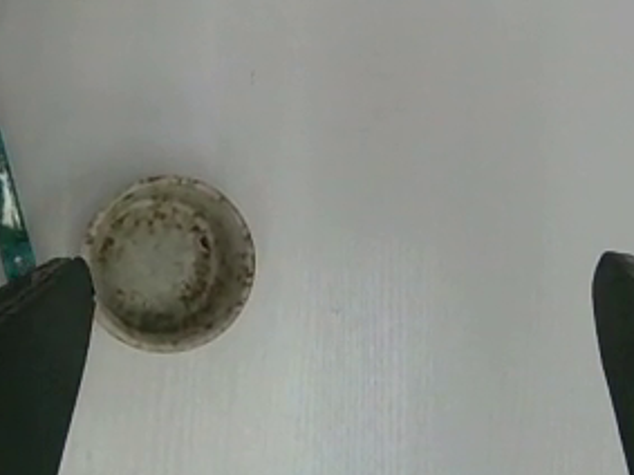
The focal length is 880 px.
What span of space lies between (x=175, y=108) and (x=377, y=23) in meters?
0.111

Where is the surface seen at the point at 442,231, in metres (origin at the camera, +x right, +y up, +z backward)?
(0.063, 0.003, -0.442)

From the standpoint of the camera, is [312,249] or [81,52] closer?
[81,52]

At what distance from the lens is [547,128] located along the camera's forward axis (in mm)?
464

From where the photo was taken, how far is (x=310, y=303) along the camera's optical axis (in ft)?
1.370

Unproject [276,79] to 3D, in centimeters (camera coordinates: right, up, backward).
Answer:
(-1.9, 7.5, -41.2)

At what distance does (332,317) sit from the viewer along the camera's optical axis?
422mm

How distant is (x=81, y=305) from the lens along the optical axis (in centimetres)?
14.7

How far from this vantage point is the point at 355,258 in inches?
16.76

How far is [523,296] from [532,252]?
0.024m

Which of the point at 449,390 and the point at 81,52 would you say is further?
the point at 449,390

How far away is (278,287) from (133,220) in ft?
0.246

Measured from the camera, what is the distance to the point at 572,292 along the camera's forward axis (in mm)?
469

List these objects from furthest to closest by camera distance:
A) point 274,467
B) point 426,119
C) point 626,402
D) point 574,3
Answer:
point 574,3
point 426,119
point 274,467
point 626,402

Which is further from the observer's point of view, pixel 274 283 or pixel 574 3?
pixel 574 3

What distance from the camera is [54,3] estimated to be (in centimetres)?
37.7

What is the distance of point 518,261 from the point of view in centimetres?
45.8

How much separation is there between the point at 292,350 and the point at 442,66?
162 millimetres

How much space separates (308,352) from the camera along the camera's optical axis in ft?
1.370

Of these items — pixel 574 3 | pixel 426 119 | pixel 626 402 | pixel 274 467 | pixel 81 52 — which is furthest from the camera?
pixel 574 3

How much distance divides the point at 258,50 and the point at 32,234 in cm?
13.2

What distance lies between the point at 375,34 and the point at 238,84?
0.076 meters

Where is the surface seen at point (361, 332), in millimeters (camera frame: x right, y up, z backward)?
(22, -45, -427)
